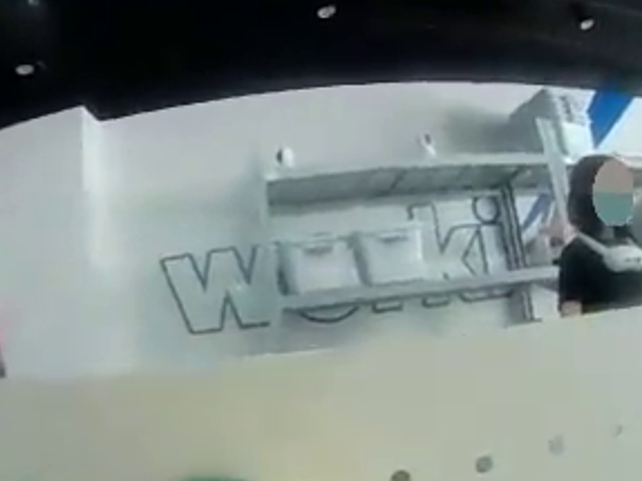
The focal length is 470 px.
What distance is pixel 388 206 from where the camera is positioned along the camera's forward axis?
8.969 ft

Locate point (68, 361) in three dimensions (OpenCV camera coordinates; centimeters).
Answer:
(-132.6, 62.4, 218.9)

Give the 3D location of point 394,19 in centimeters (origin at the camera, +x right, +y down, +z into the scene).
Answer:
(46.1, -123.2, 242.8)

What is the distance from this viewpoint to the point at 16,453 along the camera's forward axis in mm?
107

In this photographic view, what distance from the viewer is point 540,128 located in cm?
233.2

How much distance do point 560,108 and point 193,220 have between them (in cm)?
225.3

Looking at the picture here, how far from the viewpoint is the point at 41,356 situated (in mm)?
2172

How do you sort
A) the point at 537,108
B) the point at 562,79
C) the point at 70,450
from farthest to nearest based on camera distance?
the point at 562,79 → the point at 537,108 → the point at 70,450

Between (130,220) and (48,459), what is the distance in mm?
2717

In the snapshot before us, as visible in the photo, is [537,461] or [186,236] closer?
[537,461]

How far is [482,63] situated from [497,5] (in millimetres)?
522

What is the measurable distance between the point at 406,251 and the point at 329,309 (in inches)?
27.26

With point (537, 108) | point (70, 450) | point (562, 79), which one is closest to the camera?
point (70, 450)

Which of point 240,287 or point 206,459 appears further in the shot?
point 240,287

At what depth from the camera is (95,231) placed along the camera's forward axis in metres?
2.404

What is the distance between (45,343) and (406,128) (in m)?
2.437

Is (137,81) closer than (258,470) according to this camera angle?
No

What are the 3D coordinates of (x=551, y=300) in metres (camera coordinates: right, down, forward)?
(1.427, 0.308, 2.648)

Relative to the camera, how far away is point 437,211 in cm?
278.2

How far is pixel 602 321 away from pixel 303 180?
2.064m

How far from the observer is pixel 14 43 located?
75.58 inches

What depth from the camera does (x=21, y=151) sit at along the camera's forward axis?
242.2 cm

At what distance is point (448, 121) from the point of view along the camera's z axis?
113.28 inches
